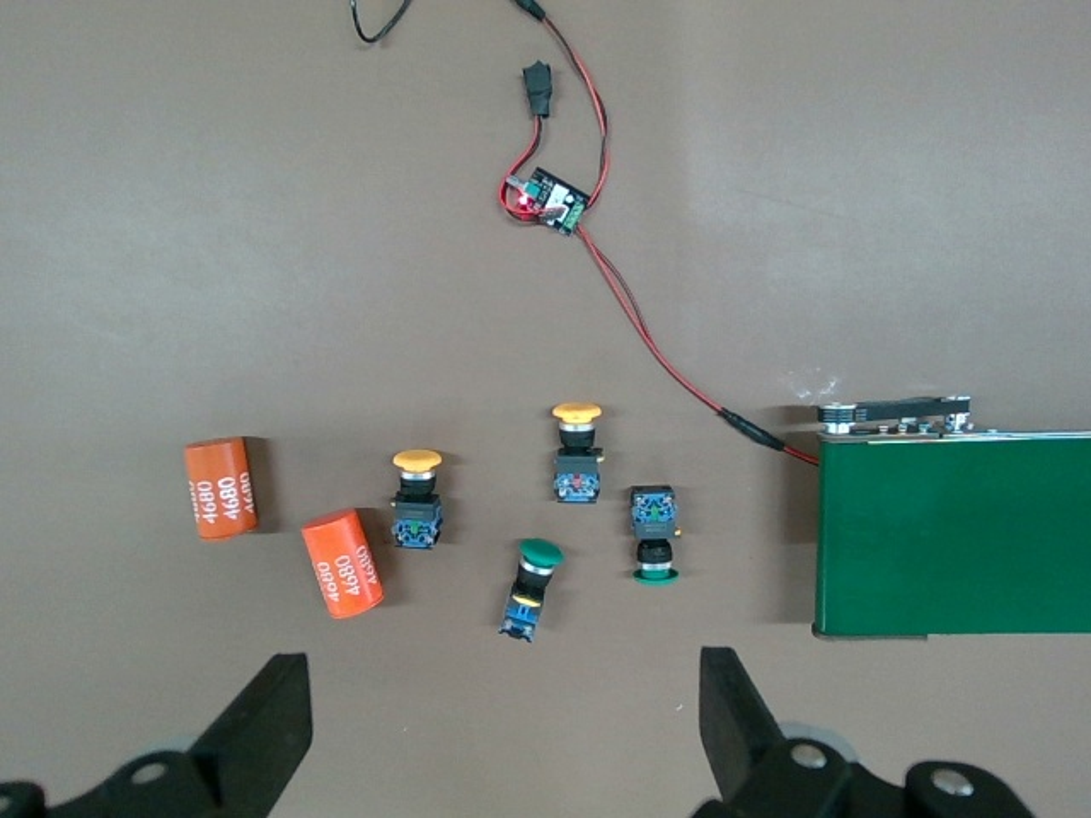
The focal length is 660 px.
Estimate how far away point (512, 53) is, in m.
0.509
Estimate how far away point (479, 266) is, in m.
0.536
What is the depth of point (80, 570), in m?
0.592
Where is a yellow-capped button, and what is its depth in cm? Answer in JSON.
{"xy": [415, 460], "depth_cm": 53.7}
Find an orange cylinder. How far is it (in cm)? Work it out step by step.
Location: (222, 493)
Edge pixels: (212, 441), (228, 537)
Size in pixels = √((228 - 212)² + (537 - 441)²) = 97 px
Physical size ≈ 8.0 cm
Distance from the camera = focal length × physical size / size in pixels = 660 × 8.0 / 97 = 54.4 cm
